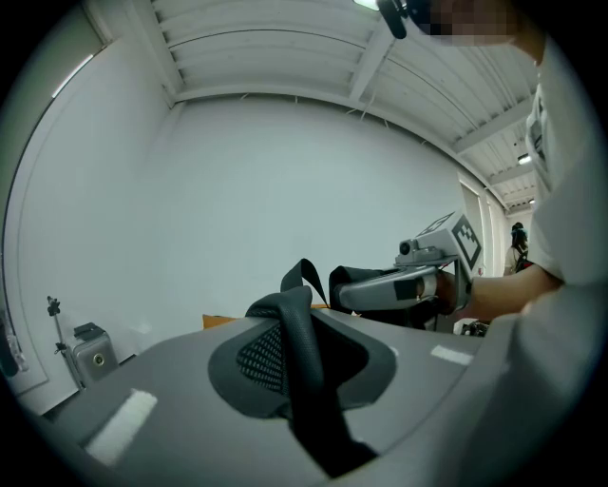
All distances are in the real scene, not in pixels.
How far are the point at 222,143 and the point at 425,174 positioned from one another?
2.276 metres

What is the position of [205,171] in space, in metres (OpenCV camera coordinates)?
(-0.818, -0.592, 1.005)

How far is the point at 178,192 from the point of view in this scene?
951mm

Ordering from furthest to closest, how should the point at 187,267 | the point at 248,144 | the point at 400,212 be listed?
1. the point at 400,212
2. the point at 248,144
3. the point at 187,267

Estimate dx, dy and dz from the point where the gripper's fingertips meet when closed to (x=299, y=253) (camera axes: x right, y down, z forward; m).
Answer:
(-0.030, 0.034, 0.952)

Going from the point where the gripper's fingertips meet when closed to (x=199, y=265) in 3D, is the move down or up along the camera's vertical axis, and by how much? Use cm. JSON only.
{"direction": "down", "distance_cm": 12.9}

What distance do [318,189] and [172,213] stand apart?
1.236 metres

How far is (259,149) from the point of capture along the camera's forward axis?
1.088 m

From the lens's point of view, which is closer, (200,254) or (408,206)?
(200,254)

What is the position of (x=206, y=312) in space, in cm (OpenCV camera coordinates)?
(-73.3, 54.1, 91.1)

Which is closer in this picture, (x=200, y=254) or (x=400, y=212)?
(x=200, y=254)

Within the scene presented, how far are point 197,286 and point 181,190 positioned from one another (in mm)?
803

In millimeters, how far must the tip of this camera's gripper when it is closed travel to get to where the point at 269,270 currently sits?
955

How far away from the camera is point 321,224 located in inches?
43.61

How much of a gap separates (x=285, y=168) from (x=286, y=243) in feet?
2.040

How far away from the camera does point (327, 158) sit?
46.17 inches

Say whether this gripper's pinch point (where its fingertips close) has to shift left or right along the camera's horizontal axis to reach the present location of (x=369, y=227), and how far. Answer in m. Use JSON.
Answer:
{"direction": "right", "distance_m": 0.565}

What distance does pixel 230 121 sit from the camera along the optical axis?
107.2 centimetres

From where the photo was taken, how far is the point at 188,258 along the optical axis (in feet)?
3.049

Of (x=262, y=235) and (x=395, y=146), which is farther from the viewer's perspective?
(x=395, y=146)

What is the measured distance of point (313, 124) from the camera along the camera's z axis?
119.4 centimetres

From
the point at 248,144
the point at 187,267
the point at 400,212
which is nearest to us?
the point at 187,267

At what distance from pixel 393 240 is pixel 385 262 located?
0.747 ft

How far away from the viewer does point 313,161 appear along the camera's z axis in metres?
1.149

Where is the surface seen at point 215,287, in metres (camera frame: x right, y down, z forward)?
(-0.650, 0.343, 0.944)

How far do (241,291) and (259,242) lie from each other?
0.389m

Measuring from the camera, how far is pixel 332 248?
110.3 cm
